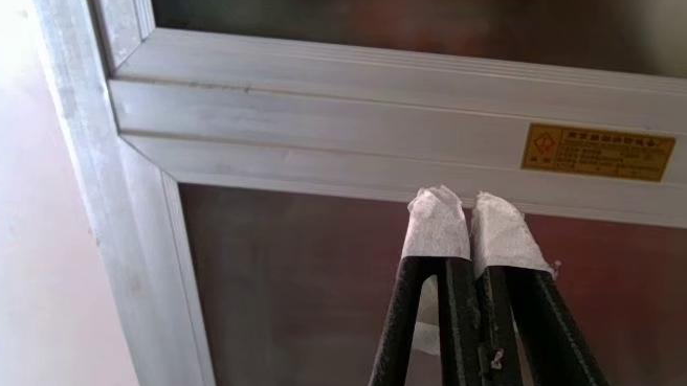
Looking at this photo, what's the depth of the cross rail at pixel 386,113 in centimetres? Just the number.
39.7

Compute the depth of point 180,70 in camera coordinates. Use centimetres. Just the number.
41.2

Let me know the depth of point 162,352. Use centimetres. Just the number.
57.4

